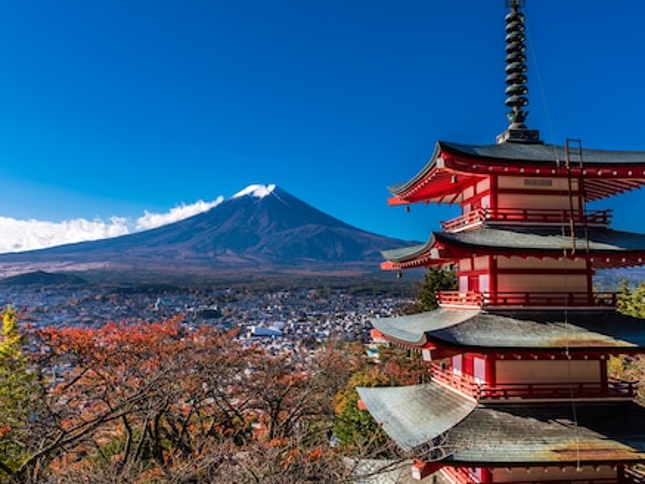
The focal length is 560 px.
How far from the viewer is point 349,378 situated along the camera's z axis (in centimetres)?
2841

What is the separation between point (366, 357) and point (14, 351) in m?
20.3

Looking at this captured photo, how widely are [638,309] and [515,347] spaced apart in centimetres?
3193

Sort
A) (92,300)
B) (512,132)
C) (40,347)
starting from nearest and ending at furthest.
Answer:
(512,132) → (40,347) → (92,300)

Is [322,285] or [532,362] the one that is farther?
[322,285]

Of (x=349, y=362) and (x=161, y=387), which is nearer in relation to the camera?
(x=161, y=387)

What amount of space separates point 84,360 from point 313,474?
43.6 ft

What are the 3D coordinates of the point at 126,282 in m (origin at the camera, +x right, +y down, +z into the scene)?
(-20.83, 4.29, 60.45)

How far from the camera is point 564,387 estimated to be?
9.29m

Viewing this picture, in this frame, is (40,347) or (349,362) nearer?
(40,347)

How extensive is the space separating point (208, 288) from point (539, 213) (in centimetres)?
5526

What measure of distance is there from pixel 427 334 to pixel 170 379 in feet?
24.9

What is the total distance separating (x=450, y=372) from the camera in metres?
11.2

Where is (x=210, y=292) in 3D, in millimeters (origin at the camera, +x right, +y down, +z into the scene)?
(-12151, 5517, 61432)

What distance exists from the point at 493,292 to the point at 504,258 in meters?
0.63

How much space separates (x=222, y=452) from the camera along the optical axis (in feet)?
38.6

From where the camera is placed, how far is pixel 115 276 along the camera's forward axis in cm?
6505

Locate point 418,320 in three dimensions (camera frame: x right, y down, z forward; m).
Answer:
(2.05, 1.68, 11.81)

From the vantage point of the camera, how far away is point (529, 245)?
893 cm

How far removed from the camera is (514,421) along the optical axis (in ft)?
29.3

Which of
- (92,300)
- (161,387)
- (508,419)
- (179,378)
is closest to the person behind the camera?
(508,419)

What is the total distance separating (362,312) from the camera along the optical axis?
63074 mm

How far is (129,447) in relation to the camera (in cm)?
1574
